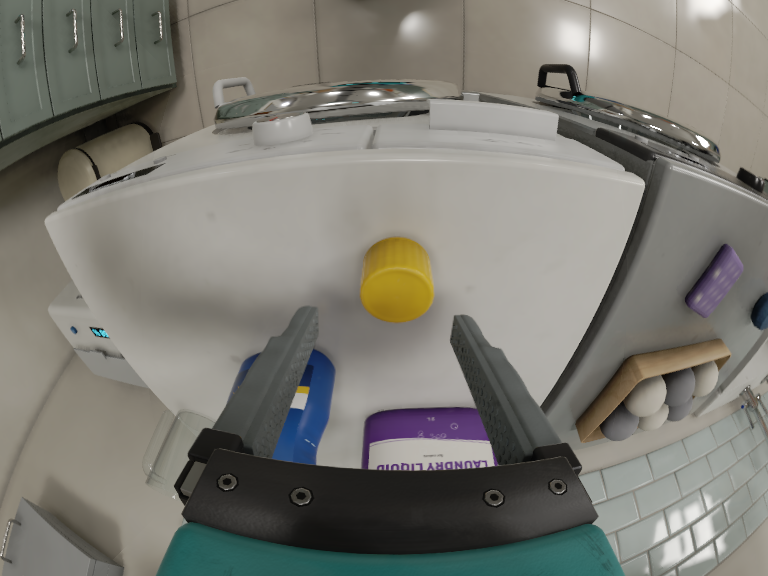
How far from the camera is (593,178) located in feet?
0.572

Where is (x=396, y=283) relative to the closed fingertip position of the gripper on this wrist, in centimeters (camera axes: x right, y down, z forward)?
(0.7, -2.3, 2.6)

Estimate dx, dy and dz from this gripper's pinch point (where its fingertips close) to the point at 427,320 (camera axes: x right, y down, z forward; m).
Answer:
(0.036, 0.008, 0.095)

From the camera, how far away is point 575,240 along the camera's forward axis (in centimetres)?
20.7

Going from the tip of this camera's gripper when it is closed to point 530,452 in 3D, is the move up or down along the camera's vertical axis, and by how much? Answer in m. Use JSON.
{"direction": "down", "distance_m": 0.026}

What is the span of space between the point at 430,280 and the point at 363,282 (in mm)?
42

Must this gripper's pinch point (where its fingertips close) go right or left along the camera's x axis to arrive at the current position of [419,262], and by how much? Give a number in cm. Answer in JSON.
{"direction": "right", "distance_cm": 2.2}

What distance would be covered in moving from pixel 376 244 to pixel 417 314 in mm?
56

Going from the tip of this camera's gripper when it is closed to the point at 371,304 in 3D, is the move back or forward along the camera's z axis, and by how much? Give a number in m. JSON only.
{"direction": "forward", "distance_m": 0.037}

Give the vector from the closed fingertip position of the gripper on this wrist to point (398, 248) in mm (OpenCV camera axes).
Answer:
(9, -46, 33)

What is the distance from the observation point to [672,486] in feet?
1.267

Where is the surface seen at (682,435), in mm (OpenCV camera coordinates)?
(795, 393, 479)

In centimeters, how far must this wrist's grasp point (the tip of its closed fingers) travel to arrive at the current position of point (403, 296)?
3.7

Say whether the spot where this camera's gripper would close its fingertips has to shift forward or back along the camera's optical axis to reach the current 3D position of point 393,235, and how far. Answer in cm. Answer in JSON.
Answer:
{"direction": "forward", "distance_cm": 4.5}

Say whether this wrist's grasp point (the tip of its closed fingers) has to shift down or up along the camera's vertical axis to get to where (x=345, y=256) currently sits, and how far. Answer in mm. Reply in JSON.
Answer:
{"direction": "up", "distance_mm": 43}

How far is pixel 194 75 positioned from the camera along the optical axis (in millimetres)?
757

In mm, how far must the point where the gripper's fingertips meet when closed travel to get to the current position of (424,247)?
75

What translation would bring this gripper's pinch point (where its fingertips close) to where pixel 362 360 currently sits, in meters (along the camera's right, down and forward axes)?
(-0.022, 0.051, 0.132)

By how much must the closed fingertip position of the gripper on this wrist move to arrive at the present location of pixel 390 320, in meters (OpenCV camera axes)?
(0.004, 0.002, 0.046)

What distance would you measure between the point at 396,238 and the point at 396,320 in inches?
2.22
